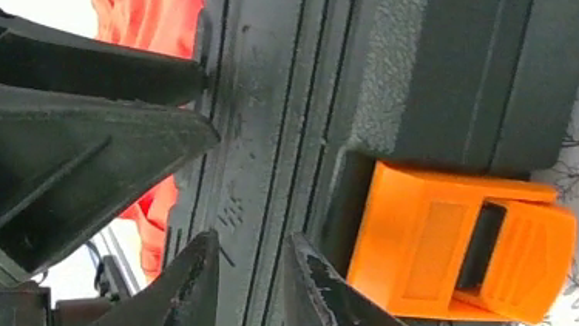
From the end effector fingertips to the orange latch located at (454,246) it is 49 mm.
